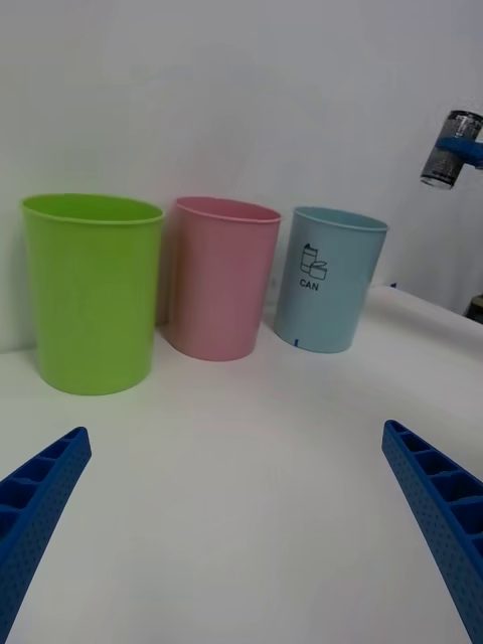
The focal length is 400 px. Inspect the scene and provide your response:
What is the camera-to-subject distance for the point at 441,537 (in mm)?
105

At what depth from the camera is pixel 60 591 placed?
0.28m

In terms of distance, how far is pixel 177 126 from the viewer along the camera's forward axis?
0.54 meters

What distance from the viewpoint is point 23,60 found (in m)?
0.41

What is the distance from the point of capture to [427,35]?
2.407 feet

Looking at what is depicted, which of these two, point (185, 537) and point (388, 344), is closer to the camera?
point (185, 537)

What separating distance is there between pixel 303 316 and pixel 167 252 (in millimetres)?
238

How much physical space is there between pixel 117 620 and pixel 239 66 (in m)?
0.64

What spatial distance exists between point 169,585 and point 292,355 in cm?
39.5

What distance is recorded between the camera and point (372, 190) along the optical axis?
839 mm

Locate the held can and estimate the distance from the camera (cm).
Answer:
(451,150), 49.4 cm

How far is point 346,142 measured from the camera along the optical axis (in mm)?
737

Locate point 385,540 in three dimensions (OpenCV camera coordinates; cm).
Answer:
(13.0, 19.3, 34.9)

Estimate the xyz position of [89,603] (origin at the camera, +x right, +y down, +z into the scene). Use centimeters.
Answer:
(-10.6, 19.7, 27.6)

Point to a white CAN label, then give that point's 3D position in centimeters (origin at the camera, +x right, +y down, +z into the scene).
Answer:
[313,272], at (11.2, -7.9, 60.5)

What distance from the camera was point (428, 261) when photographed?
1.10 meters

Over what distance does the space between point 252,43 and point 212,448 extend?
54.2 cm

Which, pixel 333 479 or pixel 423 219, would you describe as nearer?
pixel 333 479

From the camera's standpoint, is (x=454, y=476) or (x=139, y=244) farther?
(x=139, y=244)
